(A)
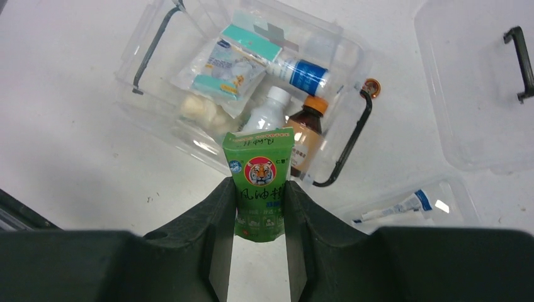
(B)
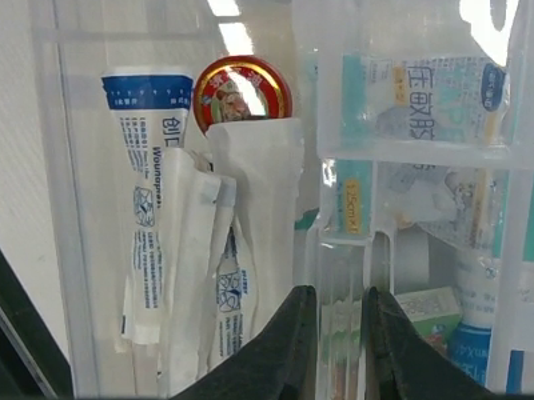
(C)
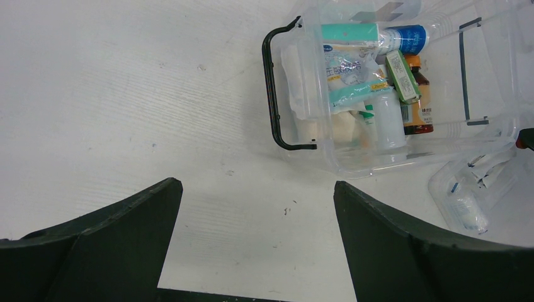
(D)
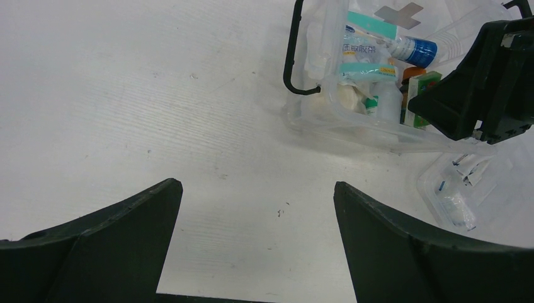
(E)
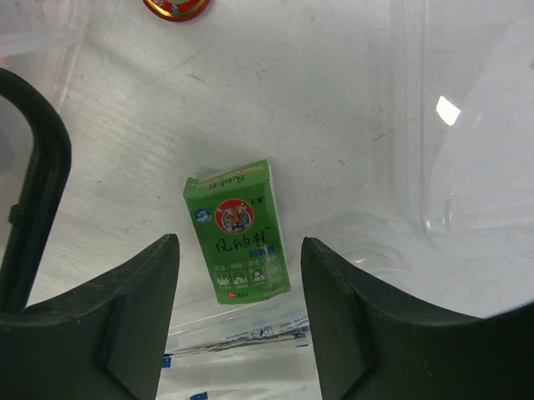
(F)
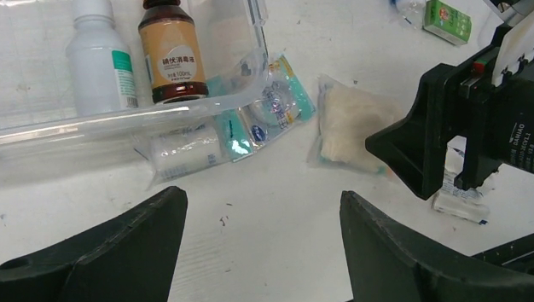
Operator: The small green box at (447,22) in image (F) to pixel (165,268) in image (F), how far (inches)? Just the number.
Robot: 16.8
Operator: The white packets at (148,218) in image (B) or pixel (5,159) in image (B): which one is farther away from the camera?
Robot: pixel (5,159) in image (B)
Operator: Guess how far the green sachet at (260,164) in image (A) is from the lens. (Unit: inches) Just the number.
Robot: 5.2
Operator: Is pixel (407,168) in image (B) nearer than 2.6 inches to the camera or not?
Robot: nope
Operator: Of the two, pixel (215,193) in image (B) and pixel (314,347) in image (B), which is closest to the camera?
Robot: pixel (314,347) in image (B)
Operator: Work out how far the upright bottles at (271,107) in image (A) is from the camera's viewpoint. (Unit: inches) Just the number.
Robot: 13.0
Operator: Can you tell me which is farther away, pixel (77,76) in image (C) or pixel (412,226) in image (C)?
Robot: pixel (77,76) in image (C)
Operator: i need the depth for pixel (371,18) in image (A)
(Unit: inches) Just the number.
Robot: 14.0
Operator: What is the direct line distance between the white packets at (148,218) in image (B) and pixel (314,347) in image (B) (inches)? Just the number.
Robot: 2.5
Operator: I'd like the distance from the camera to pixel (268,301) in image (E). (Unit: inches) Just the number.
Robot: 7.1
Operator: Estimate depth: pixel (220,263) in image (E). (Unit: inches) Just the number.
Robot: 5.9
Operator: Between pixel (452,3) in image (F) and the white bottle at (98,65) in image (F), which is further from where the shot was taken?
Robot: pixel (452,3) in image (F)
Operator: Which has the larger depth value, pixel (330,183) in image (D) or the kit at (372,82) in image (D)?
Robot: pixel (330,183) in image (D)
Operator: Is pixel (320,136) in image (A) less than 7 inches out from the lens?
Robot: nope
